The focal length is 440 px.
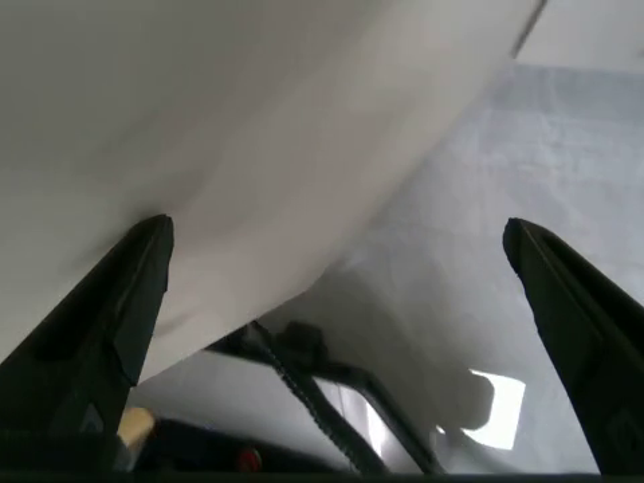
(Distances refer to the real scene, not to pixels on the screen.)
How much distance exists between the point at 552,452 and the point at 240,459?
43.9 cm

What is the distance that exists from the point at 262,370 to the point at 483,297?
13.78 inches

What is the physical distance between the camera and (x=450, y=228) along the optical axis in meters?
0.658

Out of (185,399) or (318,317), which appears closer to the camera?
(185,399)

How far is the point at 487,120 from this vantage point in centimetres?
64.3

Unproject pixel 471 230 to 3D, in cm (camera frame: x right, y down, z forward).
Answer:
(21.9, -1.7, 65.1)

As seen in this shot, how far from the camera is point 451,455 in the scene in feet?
2.168

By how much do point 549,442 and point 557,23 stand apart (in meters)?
0.541

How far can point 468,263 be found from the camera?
65.2 centimetres

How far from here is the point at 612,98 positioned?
60.7cm

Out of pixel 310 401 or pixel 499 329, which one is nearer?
pixel 310 401

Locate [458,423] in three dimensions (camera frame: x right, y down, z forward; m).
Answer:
(0.202, 0.271, 0.657)

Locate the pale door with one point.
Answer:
[150,109]

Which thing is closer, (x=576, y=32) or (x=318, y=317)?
(x=576, y=32)

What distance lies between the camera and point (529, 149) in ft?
2.069

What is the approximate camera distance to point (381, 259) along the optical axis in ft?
2.241

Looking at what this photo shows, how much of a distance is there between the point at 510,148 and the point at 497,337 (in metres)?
0.274

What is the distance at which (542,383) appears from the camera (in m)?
0.629
